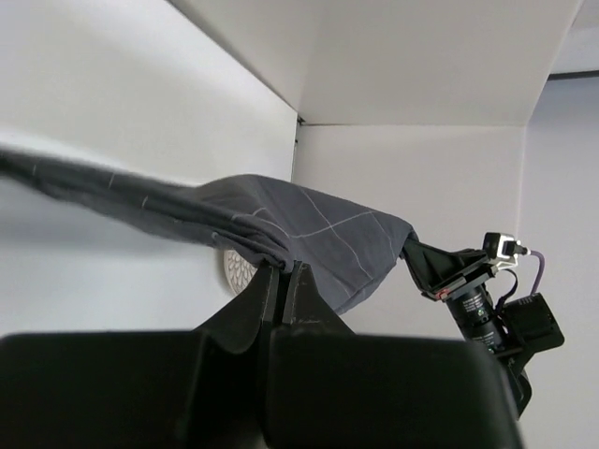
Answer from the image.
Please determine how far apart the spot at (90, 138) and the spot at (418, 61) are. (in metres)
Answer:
The spot at (90, 138) and the spot at (418, 61) are 0.54 metres apart.
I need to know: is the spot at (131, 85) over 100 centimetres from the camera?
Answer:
No.
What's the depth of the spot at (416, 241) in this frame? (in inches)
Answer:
The spot at (416, 241) appears at a camera distance of 21 inches.
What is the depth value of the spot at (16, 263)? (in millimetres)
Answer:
In camera coordinates, the spot at (16, 263) has a depth of 391 millimetres.
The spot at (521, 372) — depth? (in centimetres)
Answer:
From the viewpoint of this photo, the spot at (521, 372) is 50 centimetres away.
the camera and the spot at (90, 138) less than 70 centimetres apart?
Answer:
Yes.
